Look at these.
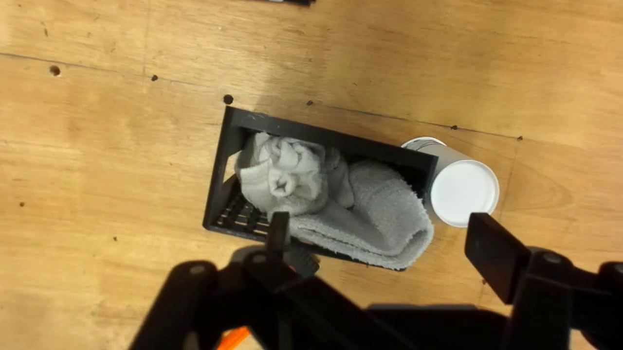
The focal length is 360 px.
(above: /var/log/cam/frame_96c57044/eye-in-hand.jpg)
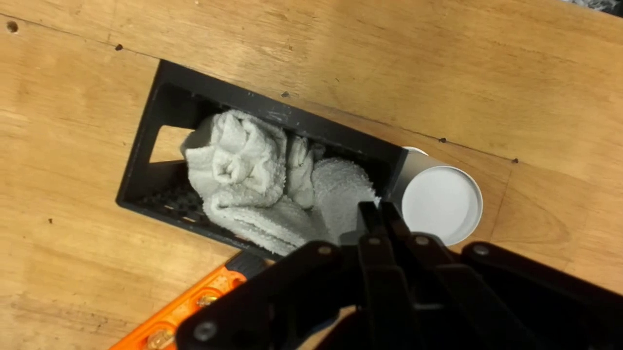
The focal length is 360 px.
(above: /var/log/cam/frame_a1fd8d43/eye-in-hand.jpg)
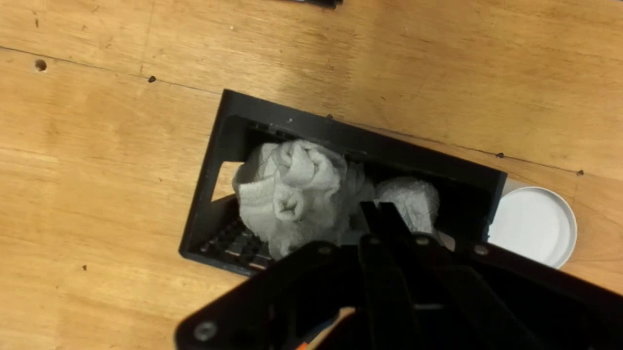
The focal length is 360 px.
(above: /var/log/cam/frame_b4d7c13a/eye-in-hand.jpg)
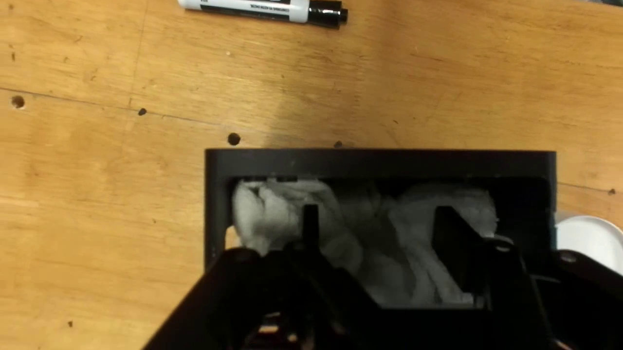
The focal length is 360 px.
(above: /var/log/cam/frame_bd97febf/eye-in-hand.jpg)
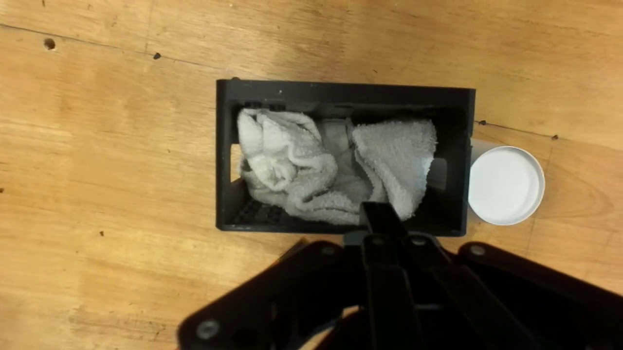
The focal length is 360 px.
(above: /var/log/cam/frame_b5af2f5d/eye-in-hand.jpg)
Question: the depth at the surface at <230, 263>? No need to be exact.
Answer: 32 cm.

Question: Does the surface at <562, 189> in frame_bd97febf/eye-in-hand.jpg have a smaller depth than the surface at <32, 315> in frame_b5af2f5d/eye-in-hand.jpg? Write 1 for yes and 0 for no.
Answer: 1

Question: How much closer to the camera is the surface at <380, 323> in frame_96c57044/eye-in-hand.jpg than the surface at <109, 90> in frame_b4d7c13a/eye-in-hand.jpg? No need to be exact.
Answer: 21 cm.

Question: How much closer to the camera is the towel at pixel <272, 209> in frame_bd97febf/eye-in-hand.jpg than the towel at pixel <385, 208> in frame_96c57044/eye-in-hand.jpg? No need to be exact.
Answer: 8 cm.

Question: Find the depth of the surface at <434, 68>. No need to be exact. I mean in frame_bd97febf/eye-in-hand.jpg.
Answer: 27 cm.

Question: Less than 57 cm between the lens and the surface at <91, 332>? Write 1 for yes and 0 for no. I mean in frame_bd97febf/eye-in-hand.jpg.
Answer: 1

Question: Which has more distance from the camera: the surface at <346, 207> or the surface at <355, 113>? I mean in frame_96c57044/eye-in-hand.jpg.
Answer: The surface at <355, 113>.

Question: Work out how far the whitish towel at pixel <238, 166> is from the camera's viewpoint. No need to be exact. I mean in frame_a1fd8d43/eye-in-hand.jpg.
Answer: 21 cm.

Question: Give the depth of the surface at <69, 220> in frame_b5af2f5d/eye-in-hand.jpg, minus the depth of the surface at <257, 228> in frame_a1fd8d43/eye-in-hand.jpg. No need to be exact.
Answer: 12 cm.

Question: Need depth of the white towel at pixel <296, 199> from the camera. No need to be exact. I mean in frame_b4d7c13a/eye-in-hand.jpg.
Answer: 19 cm.

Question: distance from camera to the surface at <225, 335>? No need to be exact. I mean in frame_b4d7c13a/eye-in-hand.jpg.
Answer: 8 cm.

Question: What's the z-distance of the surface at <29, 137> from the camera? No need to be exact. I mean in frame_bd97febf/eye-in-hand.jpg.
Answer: 26 cm.

